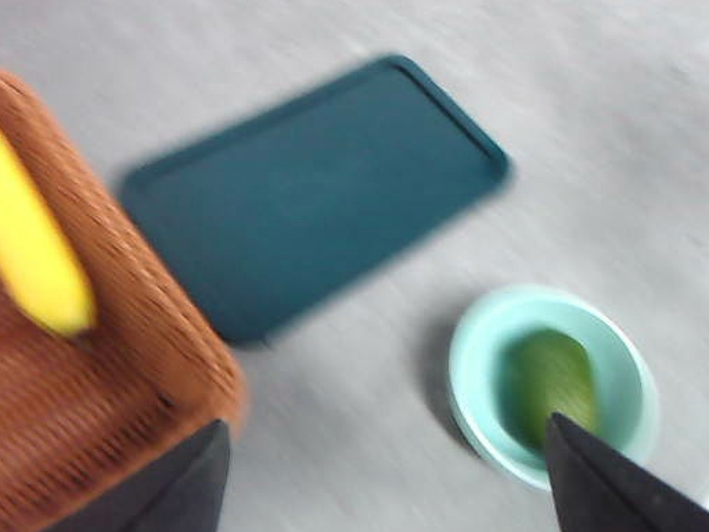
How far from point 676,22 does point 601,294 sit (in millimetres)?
351

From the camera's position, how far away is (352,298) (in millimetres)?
427

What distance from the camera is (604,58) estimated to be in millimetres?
589

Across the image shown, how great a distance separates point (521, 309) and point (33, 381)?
0.959ft

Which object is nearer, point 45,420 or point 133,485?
point 133,485

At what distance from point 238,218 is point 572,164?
0.906ft

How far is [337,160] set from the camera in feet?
1.583

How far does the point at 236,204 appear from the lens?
45.0cm

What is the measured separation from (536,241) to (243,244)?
0.218 m

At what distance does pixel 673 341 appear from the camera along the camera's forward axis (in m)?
0.445

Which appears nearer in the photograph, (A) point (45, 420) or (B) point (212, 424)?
(B) point (212, 424)

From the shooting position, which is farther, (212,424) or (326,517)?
(326,517)

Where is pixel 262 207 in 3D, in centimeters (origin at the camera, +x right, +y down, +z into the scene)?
(-6.5, -4.2, 45.2)

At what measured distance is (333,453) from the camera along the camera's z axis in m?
0.374

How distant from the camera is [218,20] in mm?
541

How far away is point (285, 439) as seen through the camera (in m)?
0.375

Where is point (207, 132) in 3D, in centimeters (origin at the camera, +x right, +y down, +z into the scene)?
(-10.9, -9.9, 47.9)

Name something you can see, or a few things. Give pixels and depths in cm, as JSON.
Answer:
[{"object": "wicker basket", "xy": [32, 409], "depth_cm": 35.4}, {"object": "bowl", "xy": [483, 366], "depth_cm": 40.5}]
